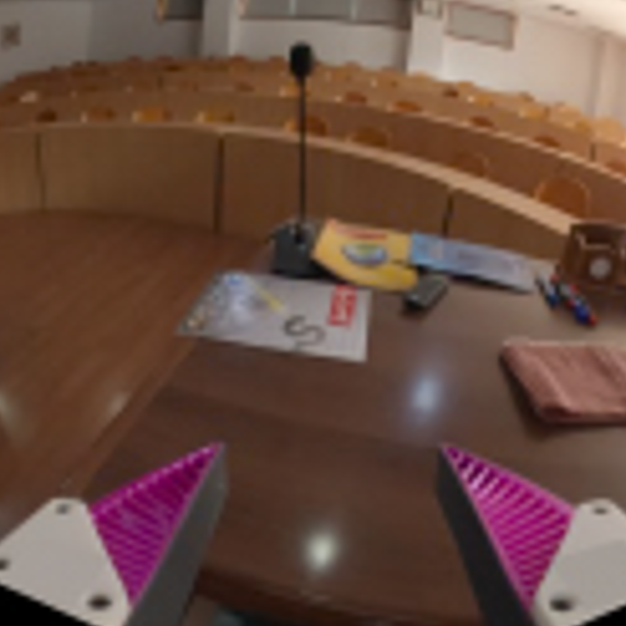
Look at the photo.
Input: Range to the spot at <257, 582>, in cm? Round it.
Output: That's 35 centimetres.
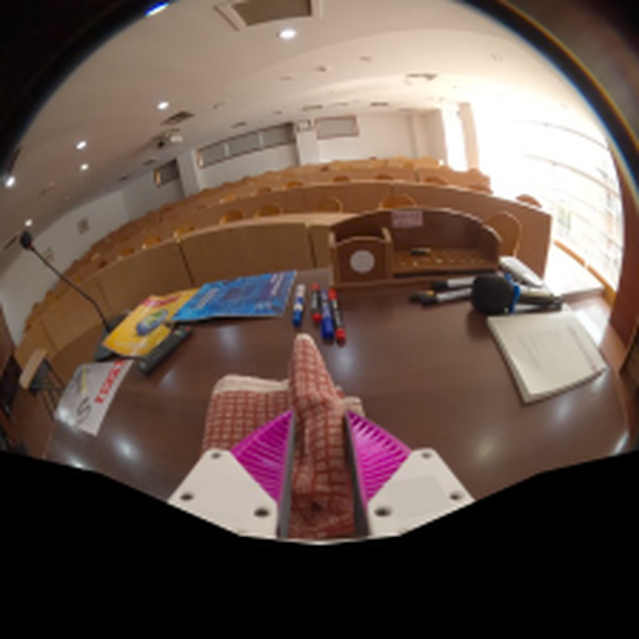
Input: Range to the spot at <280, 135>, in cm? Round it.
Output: That's 554 centimetres.
